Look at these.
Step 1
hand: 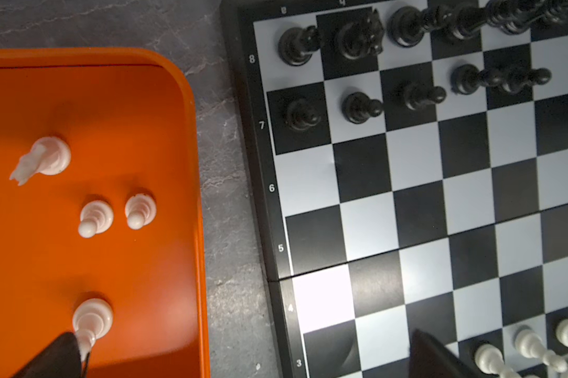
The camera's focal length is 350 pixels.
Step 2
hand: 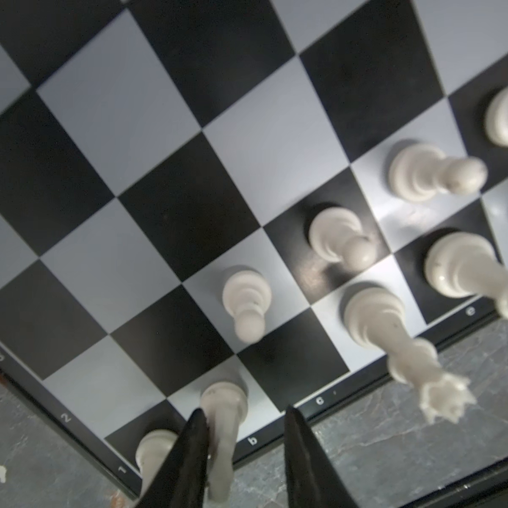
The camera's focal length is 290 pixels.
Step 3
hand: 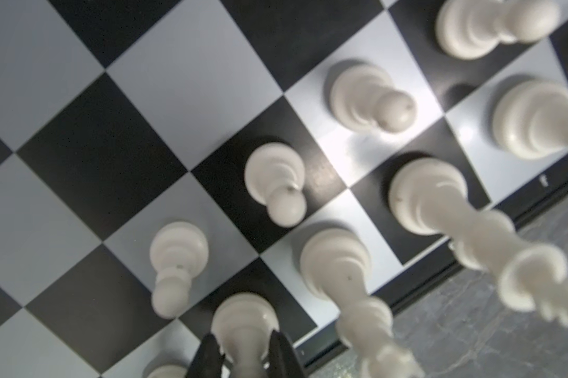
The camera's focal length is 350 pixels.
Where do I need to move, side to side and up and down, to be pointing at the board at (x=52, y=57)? 4.6 cm left, 6.8 cm up.
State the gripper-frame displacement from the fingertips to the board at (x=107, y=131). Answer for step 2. 3.8 cm left, 8.2 cm up, 2.4 cm forward.
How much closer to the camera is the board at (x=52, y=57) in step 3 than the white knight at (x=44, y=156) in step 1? 7.2 cm.
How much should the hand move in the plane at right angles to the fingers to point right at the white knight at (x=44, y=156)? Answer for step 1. 8.8 cm left, 1.4 cm up.
